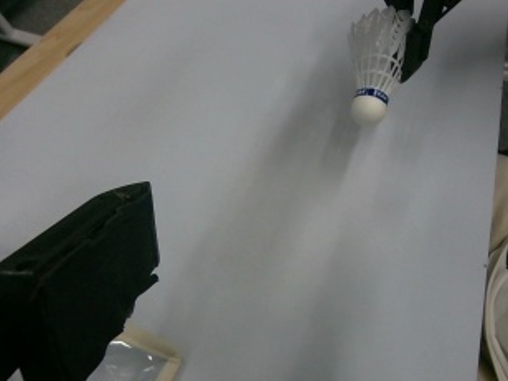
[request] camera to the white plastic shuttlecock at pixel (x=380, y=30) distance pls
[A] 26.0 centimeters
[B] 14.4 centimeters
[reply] [A] 26.0 centimeters
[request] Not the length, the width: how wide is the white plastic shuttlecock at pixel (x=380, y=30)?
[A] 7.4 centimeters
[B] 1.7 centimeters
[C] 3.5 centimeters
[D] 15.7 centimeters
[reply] [C] 3.5 centimeters
